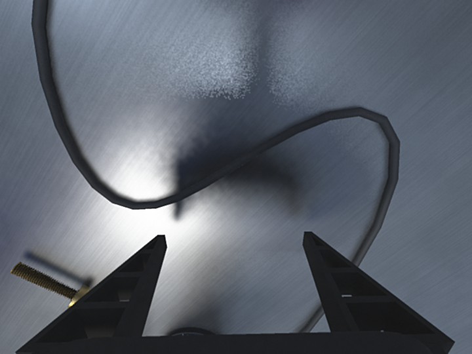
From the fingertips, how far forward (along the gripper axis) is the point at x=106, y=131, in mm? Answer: 17 mm
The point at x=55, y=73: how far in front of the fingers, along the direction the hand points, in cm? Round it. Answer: 2 cm
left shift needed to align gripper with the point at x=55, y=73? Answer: yes
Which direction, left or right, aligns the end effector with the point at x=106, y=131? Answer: left
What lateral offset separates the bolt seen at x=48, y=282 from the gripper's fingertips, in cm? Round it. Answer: 12 cm left
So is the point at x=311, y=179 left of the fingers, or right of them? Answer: right
